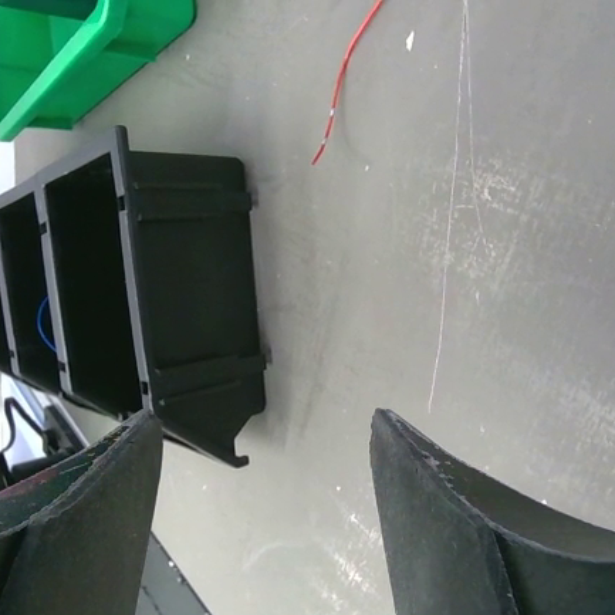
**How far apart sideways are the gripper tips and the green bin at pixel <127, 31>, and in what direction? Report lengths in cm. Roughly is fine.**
Left by 8 centimeters.

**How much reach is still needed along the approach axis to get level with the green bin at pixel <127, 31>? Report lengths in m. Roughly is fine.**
~0.26 meters.

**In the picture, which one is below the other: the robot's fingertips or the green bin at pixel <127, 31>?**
The robot's fingertips.

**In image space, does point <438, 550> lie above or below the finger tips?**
Below.

